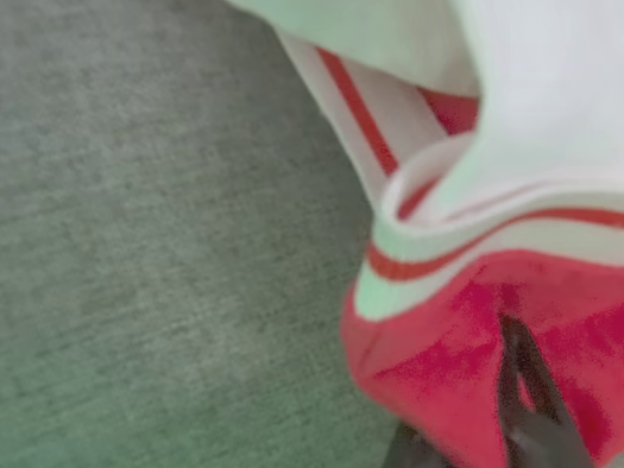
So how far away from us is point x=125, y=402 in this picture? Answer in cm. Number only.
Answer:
11.9
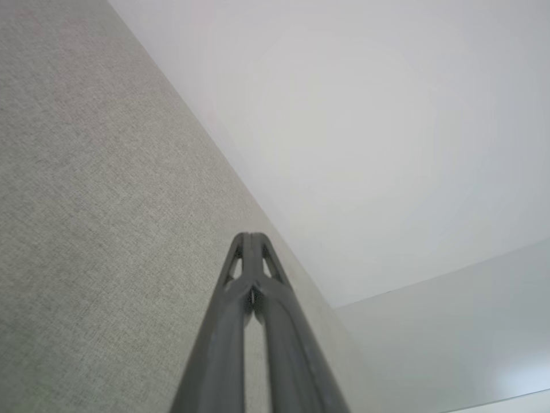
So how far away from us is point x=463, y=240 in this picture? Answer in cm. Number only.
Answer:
75.7
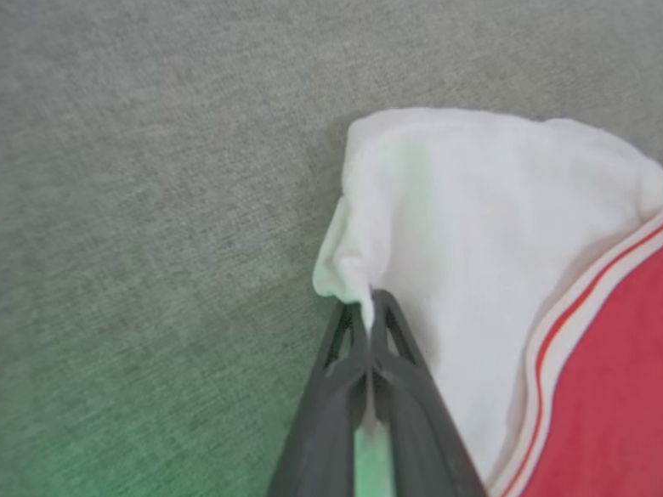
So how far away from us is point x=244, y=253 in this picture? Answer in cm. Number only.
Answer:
11.8
